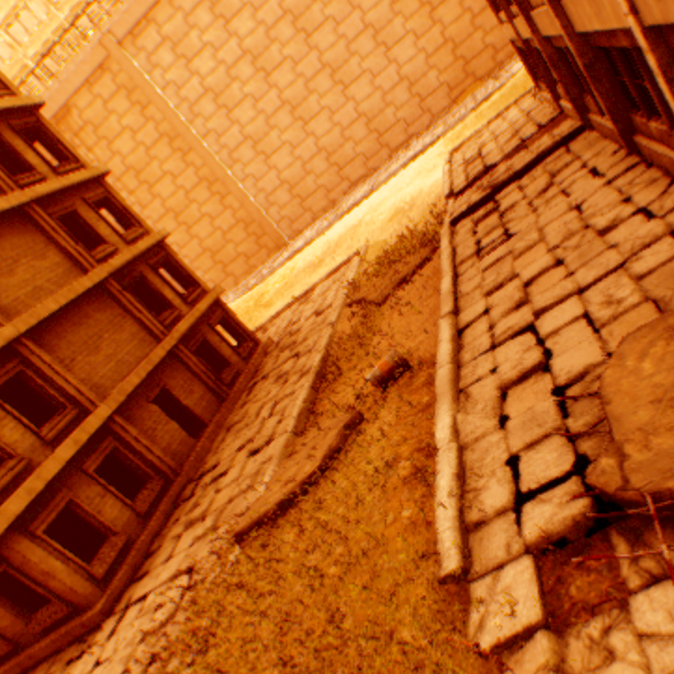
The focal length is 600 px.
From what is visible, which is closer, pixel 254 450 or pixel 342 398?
pixel 342 398

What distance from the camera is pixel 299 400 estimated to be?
17.4m

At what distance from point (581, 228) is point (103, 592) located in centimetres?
1412

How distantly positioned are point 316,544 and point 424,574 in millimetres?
2612

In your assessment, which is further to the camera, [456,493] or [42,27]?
[42,27]

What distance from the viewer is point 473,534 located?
663 centimetres

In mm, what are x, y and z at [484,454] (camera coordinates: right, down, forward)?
(2016, 1605, 7729)

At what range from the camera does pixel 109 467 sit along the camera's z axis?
1970 cm

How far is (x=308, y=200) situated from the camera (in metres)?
50.6

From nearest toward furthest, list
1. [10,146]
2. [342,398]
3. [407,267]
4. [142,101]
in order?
[342,398], [407,267], [10,146], [142,101]

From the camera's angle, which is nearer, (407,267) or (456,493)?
(456,493)

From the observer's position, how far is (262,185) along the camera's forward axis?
50.8 metres

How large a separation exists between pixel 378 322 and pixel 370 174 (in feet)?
105

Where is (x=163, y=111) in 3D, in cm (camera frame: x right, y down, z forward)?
(-1226, -1635, 4967)

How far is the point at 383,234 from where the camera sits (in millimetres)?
30718

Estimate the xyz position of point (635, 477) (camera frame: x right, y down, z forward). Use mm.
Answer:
(2643, 1235, 4819)

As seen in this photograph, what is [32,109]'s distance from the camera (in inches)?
1012

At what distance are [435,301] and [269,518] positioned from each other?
24.9 ft

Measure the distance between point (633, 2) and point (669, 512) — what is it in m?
6.70

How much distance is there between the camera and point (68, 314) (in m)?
20.6

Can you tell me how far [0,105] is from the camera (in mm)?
23918

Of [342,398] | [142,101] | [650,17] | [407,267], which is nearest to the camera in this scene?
[650,17]

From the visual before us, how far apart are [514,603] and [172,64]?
1974 inches
